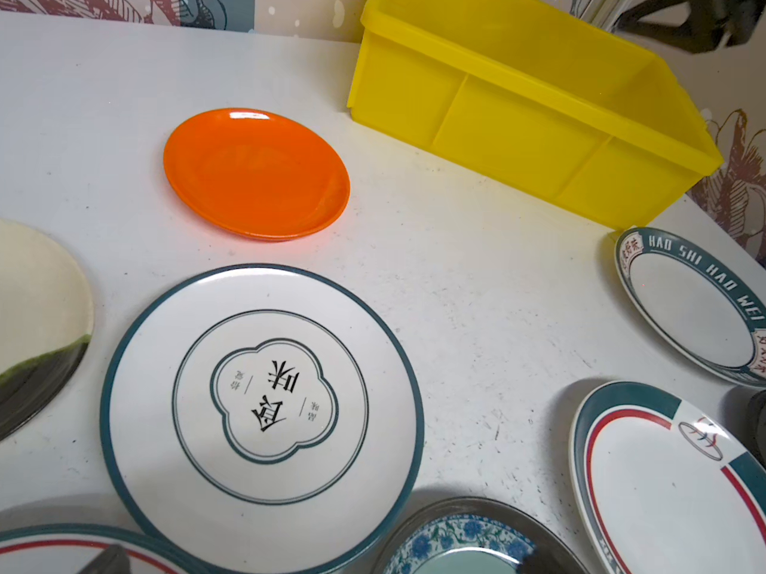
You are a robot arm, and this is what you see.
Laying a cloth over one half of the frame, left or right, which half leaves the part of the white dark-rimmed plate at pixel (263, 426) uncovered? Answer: right
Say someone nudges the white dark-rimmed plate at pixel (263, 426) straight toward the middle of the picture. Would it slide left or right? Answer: right
